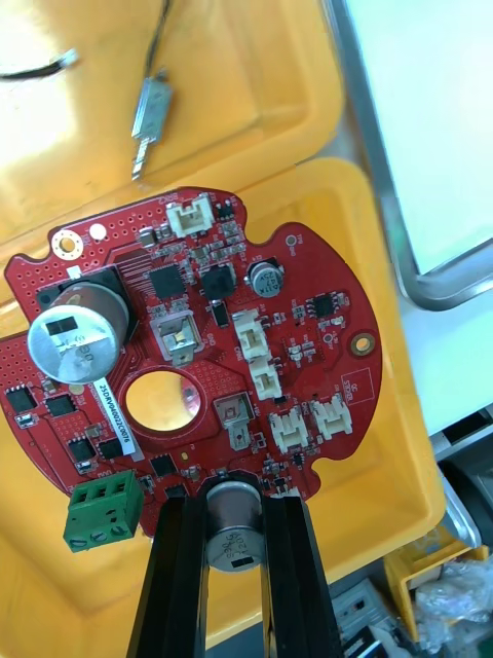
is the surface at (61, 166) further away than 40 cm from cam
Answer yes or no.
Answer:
No.
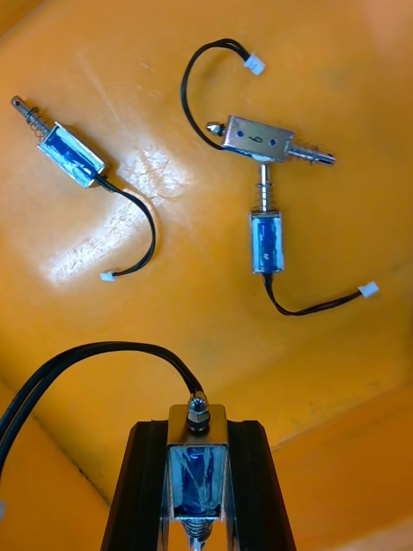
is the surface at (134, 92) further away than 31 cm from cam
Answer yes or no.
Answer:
No.
